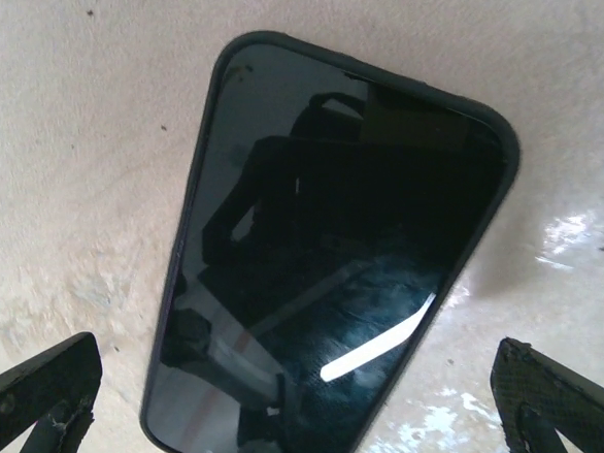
What's the straight distance from pixel 38,186 over to pixel 287,256? Use cm. Format: JSON
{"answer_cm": 8.9}
How far away from the viewer does pixel 502,215 sit? Use cm. Format: JSON
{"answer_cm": 10.2}
depth of pixel 38,186
Use cm. Format: JSON
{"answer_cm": 13.5}
Pixel 89,175 to pixel 222,207, how far? Use cm. Format: JSON
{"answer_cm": 4.7}
How far is pixel 287,256 from where the picture was taken? Use cm. Format: JSON
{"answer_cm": 12.0}
Any idea how far pixel 502,215 is from pixel 475,386? Use cm. Format: JSON
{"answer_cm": 5.5}
From this vantage point, how far off is pixel 475,386? Use cm. Format: JSON
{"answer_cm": 12.3}
